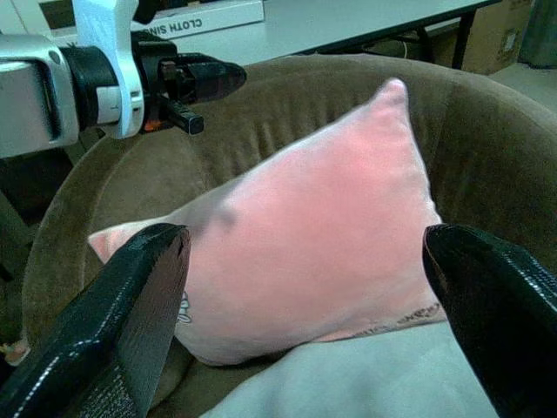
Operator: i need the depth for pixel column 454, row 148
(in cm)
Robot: 58.2 centimetres.
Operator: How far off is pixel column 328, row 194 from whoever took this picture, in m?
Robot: 0.351 metres.
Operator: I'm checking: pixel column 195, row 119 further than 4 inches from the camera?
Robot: Yes.
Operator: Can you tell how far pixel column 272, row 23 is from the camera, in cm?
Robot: 98.1 centimetres.
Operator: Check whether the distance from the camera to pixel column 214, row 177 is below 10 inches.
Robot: No.
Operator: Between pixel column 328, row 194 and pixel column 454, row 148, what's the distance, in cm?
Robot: 34.7 centimetres.
